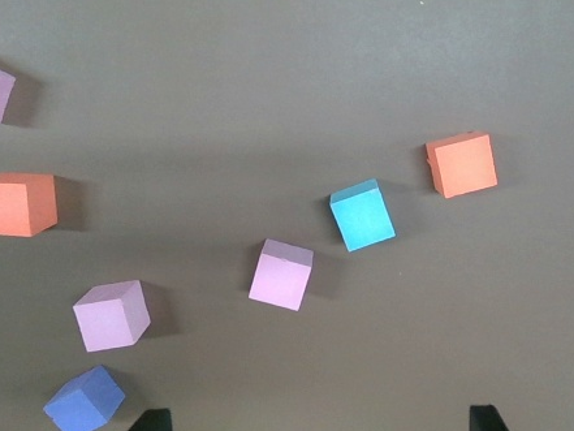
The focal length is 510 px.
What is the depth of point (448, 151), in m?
0.56
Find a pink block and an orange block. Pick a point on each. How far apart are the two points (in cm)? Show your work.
Pink block: pixel (113, 318), depth ≈ 60.0 cm
Orange block: pixel (16, 205), depth ≈ 56.0 cm
Difference in the image plane ≈ 16.2 cm
Depth difference = 60.0 - 56.0 = 4.0 cm
Straight-line distance = √(difference in the image plane² + depth difference²) = √(16.2² + 4.0²) = 16.7 cm
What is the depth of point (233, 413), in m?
0.71
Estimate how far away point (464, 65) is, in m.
0.59
